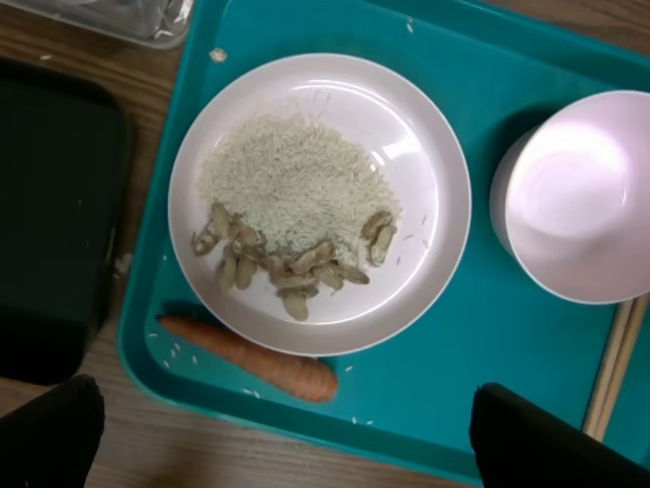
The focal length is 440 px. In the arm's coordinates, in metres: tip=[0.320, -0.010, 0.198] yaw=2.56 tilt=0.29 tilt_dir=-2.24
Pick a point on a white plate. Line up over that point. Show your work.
White plate: at (336, 88)
Going straight down, the gripper lands at: (279, 249)
Offset right in the image ≈ 0.034 m
Offset up in the image ≈ 0.099 m
Image right, in the arm's axes = (cos(yaw), sin(yaw)) = (cos(2.56), sin(2.56)) = (-0.836, 0.549)
Image up, in the arm's axes = (-sin(yaw), cos(yaw)) = (-0.549, -0.836)
Move = offset right × image right + offset up × image up = 0.034 × (-0.836, 0.549) + 0.099 × (-0.549, -0.836) = (-0.083, -0.064) m
Target = tip + move = (0.320, -0.010) + (-0.083, -0.064) = (0.237, -0.074) m
Length of the move = √((-0.083)² + (-0.064)²) = 0.105 m
Lined up before moving (within 0.02 m)? 0.105 ≥ 0.02, so no
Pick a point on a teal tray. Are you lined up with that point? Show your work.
Teal tray: at (501, 68)
Going straight down, the gripper lands at: (279, 249)
Offset right in the image ≈ 0.139 m
Offset up in the image ≈ 0.114 m
Image right, in the arm's axes = (cos(yaw), sin(yaw)) = (cos(2.56), sin(2.56)) = (-0.836, 0.549)
Image up, in the arm's axes = (-sin(yaw), cos(yaw)) = (-0.549, -0.836)
Move = offset right × image right + offset up × image up = 0.139 × (-0.836, 0.549) + 0.114 × (-0.549, -0.836) = (-0.179, -0.019) m
Target = tip + move = (0.320, -0.010) + (-0.179, -0.019) = (0.141, -0.029) m
Length of the move = √((-0.179)² + (-0.019)²) = 0.180 m
Lined up (within 0.02 m)? 0.180 ≥ 0.02, so no
